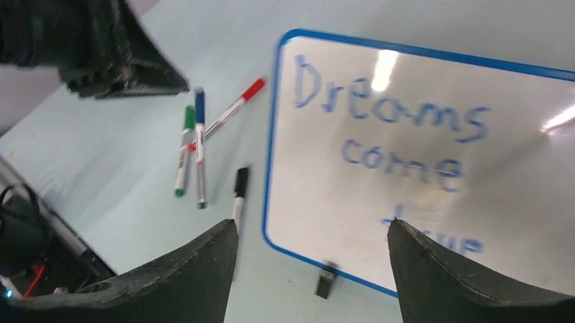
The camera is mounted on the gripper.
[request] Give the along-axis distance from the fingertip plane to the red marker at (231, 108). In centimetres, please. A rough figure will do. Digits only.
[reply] 30
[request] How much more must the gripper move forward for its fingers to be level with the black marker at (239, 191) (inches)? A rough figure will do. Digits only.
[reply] 7
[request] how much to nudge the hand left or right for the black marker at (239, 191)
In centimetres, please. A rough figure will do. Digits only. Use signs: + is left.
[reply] 9
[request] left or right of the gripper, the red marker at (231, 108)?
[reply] left
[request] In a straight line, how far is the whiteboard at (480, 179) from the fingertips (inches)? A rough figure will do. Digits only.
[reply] 6
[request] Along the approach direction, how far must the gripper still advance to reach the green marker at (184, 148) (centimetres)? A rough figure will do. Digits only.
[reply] 24
